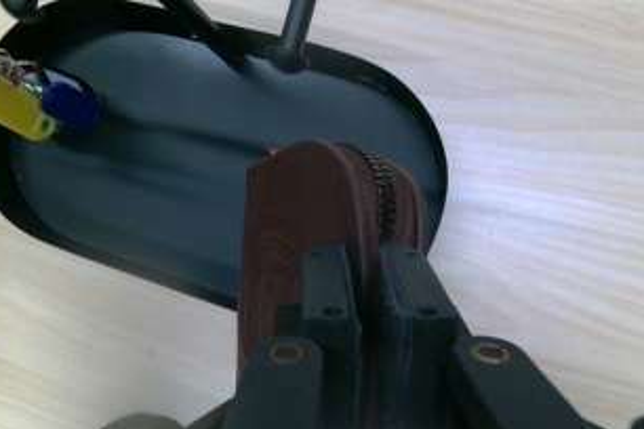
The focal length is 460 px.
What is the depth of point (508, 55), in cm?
25.6
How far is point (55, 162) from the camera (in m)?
0.306
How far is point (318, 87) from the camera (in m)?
0.272
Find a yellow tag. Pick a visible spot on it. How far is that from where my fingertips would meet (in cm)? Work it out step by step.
Where the fingertips would meet: at (355, 278), depth ~ 11.2 cm
Yellow tag: at (9, 106), depth ~ 23.5 cm
Forward = object depth - fingertip depth = 23.5 - 11.2 = 12.3 cm
Right of the fingertips ~ -16.9 cm
Down from the fingertips ~ -8.2 cm
Total distance = sqrt(forward**2 + right**2 + down**2) = sqrt(12.3**2 + (-16.9)**2 + (-8.2)**2) = 22.5 cm
